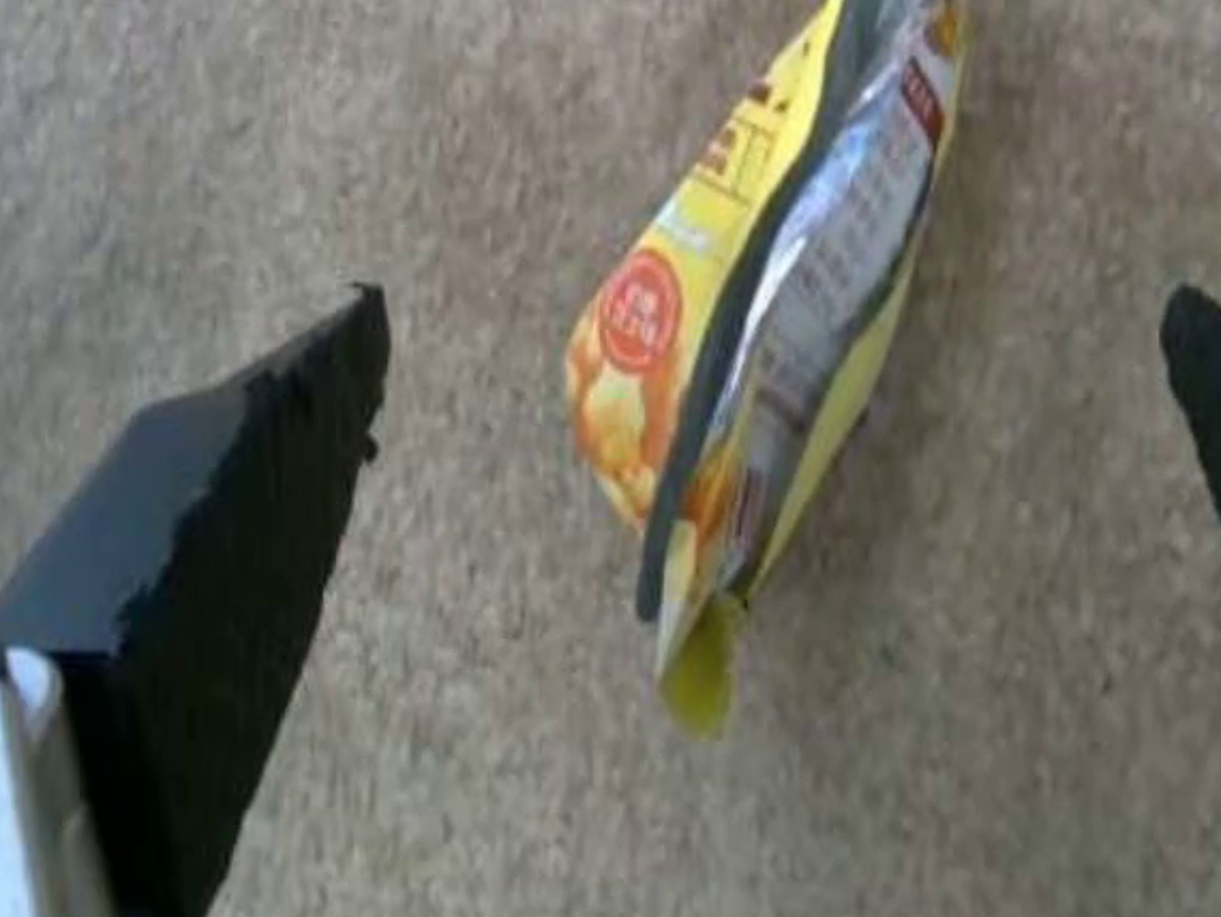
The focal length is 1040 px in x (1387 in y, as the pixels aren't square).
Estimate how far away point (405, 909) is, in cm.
20.7
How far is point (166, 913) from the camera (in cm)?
8.1
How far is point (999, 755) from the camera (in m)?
0.166
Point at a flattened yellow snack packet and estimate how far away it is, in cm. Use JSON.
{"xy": [770, 369], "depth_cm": 14.9}
